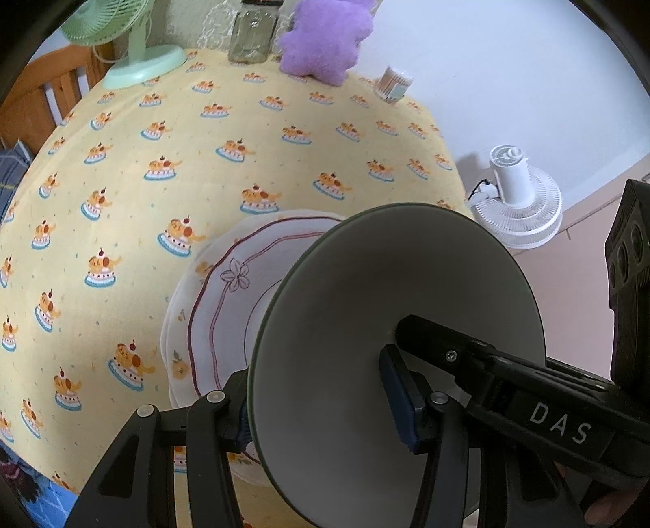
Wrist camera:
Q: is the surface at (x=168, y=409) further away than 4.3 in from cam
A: yes
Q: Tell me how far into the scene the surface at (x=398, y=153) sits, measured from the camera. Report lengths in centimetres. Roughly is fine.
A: Estimated at 32 cm.
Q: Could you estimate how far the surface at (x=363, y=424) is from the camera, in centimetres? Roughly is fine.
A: Maybe 11 cm.
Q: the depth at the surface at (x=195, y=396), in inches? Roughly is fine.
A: 5 in from the camera.
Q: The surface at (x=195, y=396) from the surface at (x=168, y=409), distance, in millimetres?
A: ~55 mm
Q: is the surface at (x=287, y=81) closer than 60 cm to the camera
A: yes
